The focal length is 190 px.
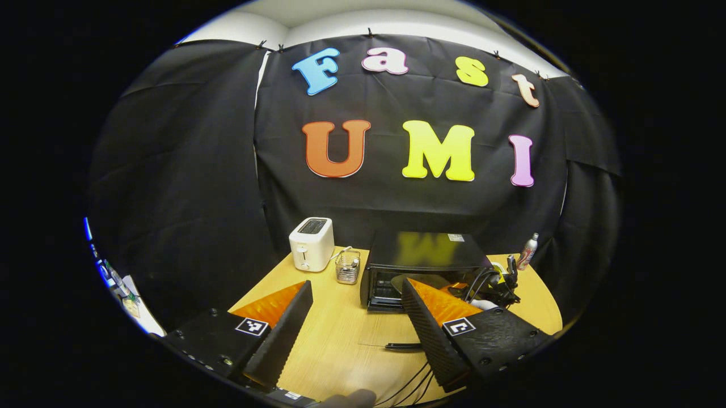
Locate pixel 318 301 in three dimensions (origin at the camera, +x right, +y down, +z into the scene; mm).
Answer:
(-132, 316, 466)

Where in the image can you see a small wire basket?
(347, 266)

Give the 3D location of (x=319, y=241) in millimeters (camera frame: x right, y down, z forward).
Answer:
(-143, 120, 575)

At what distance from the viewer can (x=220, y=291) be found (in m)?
0.57

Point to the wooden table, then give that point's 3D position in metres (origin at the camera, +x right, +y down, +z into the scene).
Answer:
[340, 340], at (-0.054, 0.368, 0.332)

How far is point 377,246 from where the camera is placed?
0.47 metres

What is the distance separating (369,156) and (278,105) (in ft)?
1.81

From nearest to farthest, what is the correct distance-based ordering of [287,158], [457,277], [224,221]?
1. [457,277]
2. [224,221]
3. [287,158]

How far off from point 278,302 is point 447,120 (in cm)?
87.4

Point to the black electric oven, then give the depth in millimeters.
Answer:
[422,252], 436 millimeters

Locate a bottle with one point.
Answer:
(527, 251)

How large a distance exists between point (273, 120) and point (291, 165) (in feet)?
0.94

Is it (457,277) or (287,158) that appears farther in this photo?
(287,158)

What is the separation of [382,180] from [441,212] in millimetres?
312

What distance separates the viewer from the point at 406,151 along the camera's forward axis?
2.360 feet

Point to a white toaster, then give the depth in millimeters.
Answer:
(311, 243), 563 millimeters

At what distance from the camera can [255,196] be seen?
2.549 ft

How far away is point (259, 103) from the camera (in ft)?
2.21

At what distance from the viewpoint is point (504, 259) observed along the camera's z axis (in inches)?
24.38

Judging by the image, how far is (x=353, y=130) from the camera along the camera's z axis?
715 millimetres

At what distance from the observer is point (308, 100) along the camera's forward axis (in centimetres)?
67.6

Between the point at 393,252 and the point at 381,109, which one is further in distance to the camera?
the point at 381,109
